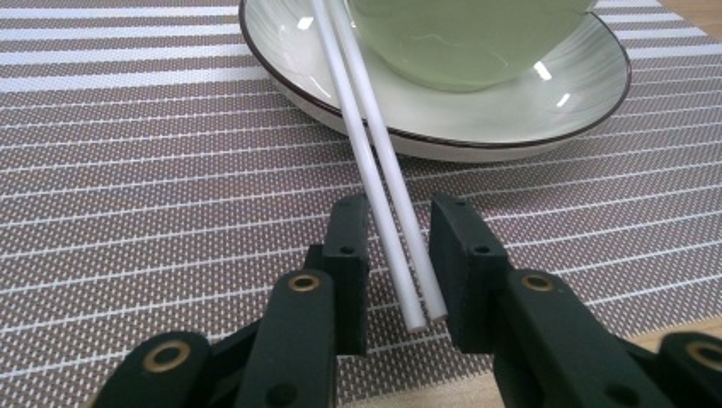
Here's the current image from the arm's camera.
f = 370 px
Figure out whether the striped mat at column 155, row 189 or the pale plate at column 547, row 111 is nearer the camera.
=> The striped mat
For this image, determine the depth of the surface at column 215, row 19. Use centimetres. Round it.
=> 22 centimetres
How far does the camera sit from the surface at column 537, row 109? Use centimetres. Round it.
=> 17 centimetres
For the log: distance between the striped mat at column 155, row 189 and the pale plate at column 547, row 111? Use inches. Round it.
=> 7 inches
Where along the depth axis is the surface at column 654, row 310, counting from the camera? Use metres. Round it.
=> 0.13 metres
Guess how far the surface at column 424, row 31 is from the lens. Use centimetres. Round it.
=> 14 centimetres
